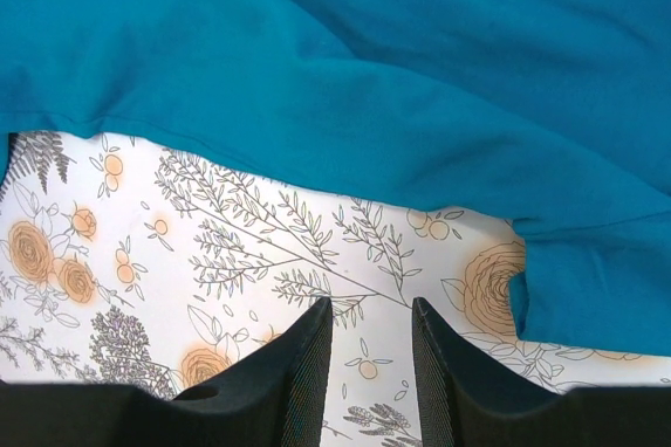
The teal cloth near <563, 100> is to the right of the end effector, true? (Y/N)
Y
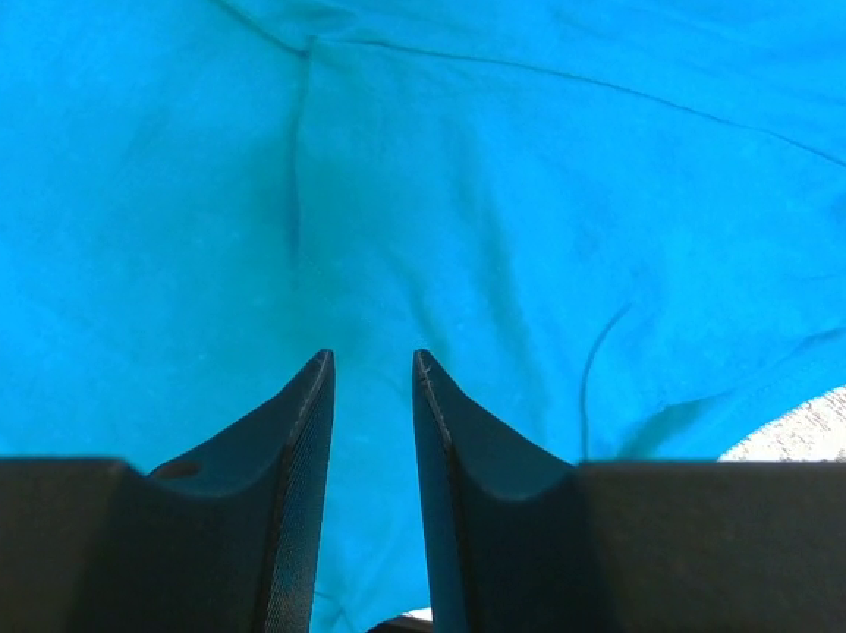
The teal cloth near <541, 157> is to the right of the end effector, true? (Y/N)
Y
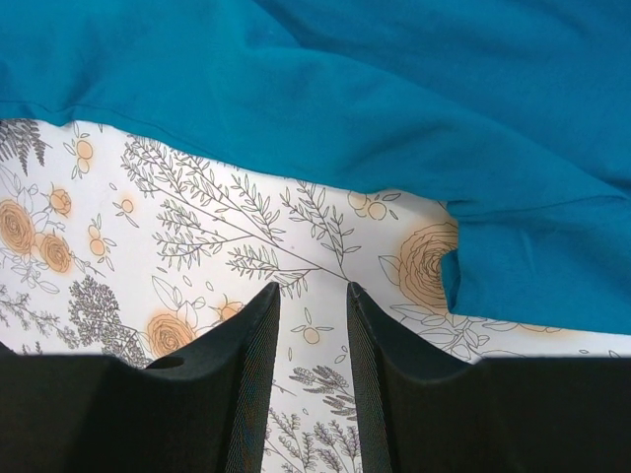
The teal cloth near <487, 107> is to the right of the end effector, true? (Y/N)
Y
